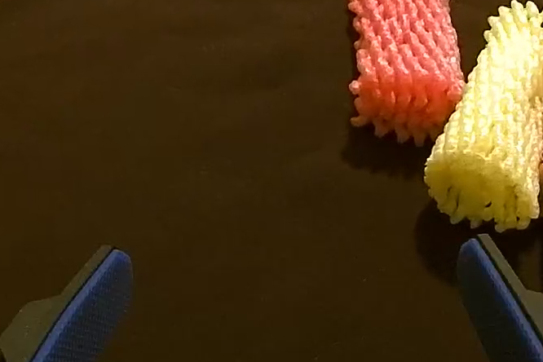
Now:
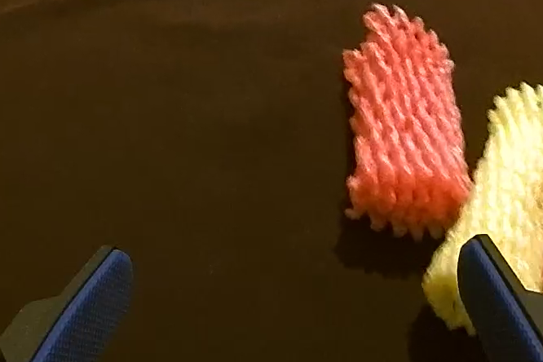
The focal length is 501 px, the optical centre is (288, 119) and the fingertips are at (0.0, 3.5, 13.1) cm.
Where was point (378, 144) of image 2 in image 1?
[377, 52]
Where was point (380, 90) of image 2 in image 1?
[379, 10]
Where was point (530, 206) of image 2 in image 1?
[521, 99]
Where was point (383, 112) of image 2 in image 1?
[383, 28]
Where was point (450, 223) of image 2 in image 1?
[446, 120]
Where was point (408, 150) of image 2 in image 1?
[406, 57]
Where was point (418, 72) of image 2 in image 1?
out of view
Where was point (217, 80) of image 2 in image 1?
[229, 19]
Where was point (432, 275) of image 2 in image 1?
[432, 162]
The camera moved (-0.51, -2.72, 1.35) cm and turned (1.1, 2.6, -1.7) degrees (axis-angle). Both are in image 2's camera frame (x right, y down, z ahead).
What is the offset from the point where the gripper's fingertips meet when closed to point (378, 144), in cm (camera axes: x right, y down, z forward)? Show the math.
Match in image 1: (377, 52)
Lens distortion: small
Without the rotation = (377, 52) rotated by (-1.1, -2.6, 1.7) degrees = (355, 65)
Disparity in y = 65 - 144 = -79 px
Pixels from centre = 65 - 119 = -54 px
Depth = (focal length × move down - pixels from centre × move ahead) / disparity = (501 × (-2.72) - (-54) × 1.35) / (-79) = (-1362.72 - (-72.9)) / (-79) = -1289.82 / (-79) = 16.3 cm
Right of the camera = (x - centre x) × depth / focal length = (378 - 288) × 16.3 / 501 = 2.9 cm
Down from the camera = (y - centre y) × depth / focal length = (144 - 119) × 16.3 / 501 = 0.8 cm
Offset = (right, down, depth) - fingertips = (2.9, 0.8, 16.3) - (0.0, 3.5, 13.1) = (2.9, -2.7, 3.2) cm
Between the fingers? no
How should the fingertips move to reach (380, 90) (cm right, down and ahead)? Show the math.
Match in image 1: (379, 10)
Lens distortion: small
Without the rotation = (379, 10) rotated by (-1.1, -2.6, 1.7) degrees = (358, 23)
Disparity in y = 23 - 90 = -67 px
Pixels from centre = 23 - 119 = -96 px
Depth = (focal length × move down - pixels from centre × move ahead) / disparity = (501 × (-2.72) - (-96) × 1.35) / (-67) = (-1362.72 - (-129.6)) / (-67) = -1233.12 / (-67) = 18.4 cm
Right of the camera = (x - centre x) × depth / focal length = (380 - 288) × 18.4 / 501 = 3.4 cm
Down from the camera = (y - centre y) × depth / focal length = (90 - 119) × 18.4 / 501 = -1.1 cm
Offset = (right, down, depth) - fingertips = (3.4, -1.1, 18.4) - (0.0, 3.5, 13.1) = (3.4, -4.6, 5.3) cm
Between the fingers? no
